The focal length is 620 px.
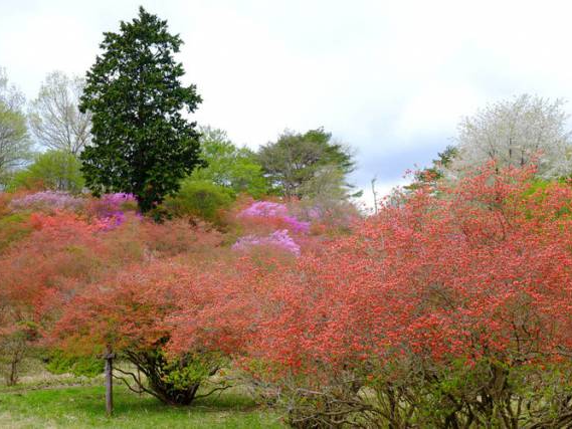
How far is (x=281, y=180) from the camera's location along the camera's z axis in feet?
166

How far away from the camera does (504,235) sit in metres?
8.49

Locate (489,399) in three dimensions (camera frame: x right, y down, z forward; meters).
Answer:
(2.77, 2.52, 8.47)

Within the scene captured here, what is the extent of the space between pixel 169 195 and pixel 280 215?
620cm

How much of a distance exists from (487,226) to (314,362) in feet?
9.95

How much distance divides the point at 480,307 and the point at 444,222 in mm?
1854

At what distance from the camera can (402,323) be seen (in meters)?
7.43

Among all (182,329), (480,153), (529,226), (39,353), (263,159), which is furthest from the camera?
(263,159)

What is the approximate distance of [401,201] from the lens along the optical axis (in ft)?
33.1

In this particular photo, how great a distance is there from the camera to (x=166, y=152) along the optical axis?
29.2 m

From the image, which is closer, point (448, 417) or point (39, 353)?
point (448, 417)

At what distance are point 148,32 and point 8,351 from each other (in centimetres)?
1790

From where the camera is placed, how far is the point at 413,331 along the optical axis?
7.10 m

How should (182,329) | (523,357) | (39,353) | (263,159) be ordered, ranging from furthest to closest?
(263,159), (39,353), (182,329), (523,357)

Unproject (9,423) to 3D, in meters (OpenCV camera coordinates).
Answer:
(-5.73, 4.33, 12.84)

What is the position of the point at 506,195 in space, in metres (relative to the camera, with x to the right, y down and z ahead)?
(3.08, -0.27, 8.70)

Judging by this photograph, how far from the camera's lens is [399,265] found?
25.8 ft

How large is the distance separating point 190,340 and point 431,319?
259 inches

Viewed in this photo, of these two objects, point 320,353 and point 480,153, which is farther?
point 480,153

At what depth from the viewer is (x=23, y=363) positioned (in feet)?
76.4

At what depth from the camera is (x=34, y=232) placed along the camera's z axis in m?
24.7

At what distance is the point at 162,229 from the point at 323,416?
697 inches
